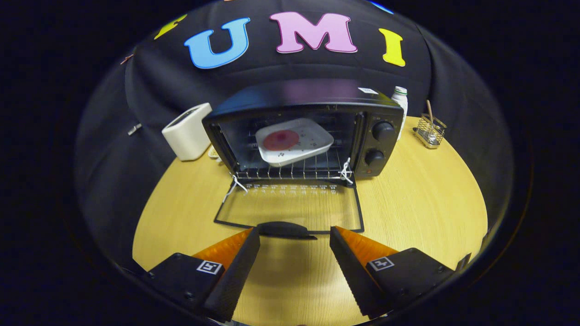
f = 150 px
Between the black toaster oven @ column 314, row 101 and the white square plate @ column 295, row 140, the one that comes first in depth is the black toaster oven.
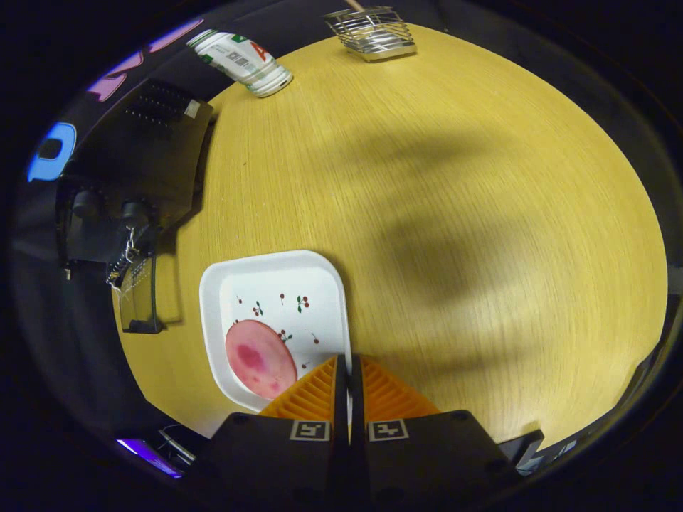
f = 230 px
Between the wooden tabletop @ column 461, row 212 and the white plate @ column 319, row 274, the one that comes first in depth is the wooden tabletop.
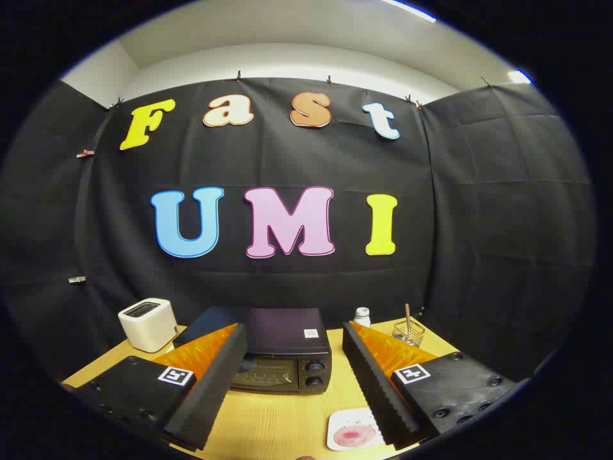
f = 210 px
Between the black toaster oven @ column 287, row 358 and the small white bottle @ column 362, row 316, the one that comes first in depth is the black toaster oven.
